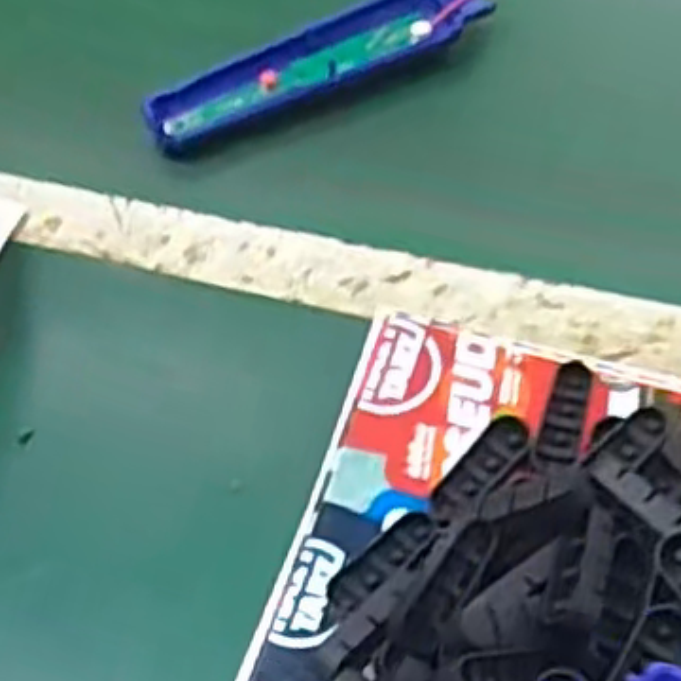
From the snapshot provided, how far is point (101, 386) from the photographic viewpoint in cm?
45.2

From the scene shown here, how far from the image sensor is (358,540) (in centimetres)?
38.6

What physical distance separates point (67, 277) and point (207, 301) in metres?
0.07

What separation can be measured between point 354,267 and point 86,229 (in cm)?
12.4

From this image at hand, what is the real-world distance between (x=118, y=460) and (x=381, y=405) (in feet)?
0.35

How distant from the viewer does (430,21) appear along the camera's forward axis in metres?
0.56

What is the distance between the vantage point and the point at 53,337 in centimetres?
47.1

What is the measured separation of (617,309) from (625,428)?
8.4cm

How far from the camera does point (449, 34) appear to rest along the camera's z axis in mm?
557

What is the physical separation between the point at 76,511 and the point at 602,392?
20.4cm

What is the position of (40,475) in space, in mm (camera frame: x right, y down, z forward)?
(-118, 54, 430)

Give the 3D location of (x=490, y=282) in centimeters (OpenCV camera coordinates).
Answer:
(6.3, -2.3, 47.0)

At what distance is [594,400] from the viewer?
0.41 meters

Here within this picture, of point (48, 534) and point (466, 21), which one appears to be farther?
point (466, 21)

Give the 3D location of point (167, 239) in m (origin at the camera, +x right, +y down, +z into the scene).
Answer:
(-0.076, -0.043, 0.498)

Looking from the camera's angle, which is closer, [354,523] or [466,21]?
[354,523]

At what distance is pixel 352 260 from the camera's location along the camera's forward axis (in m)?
0.48

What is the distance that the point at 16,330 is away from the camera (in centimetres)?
47.6

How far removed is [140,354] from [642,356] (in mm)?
203

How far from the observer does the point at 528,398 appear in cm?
41.2
